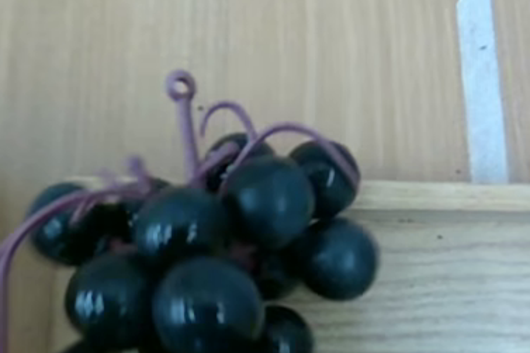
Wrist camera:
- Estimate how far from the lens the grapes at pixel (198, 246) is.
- 4.3in
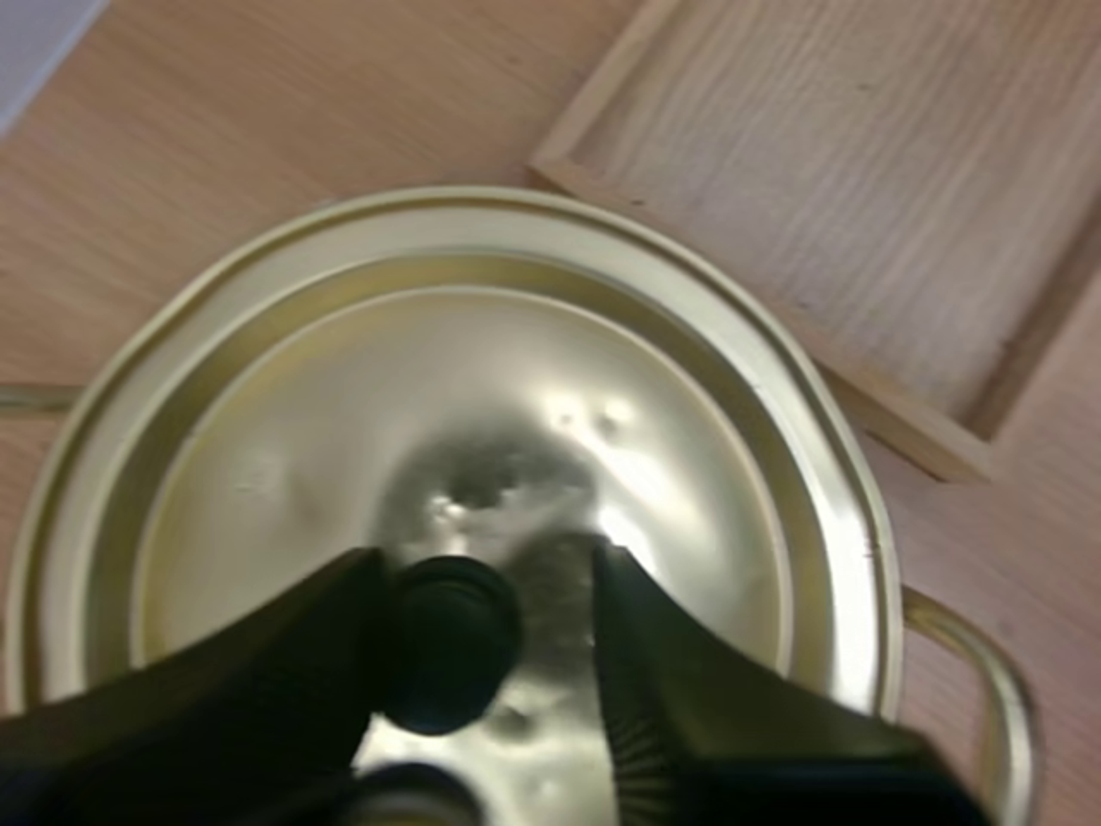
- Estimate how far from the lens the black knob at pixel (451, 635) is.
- 4.6in
